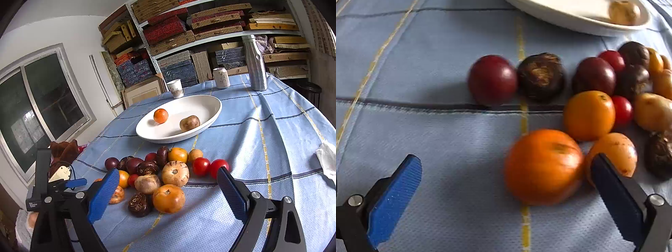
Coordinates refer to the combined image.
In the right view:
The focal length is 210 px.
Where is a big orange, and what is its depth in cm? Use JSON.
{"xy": [543, 166], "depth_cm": 10.1}
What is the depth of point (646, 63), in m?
0.170
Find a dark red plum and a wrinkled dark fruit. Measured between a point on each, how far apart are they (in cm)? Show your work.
Dark red plum: pixel (492, 79), depth ≈ 14.7 cm
Wrinkled dark fruit: pixel (541, 77), depth ≈ 16.4 cm
Offset across the image ≈ 3.8 cm
Depth offset = 16.4 - 14.7 = 1.7 cm
Total distance = √(offset across the image² + depth offset²) = √(3.8² + 1.7²) = 4.2 cm
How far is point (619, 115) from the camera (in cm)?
14.5
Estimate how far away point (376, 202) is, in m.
0.063
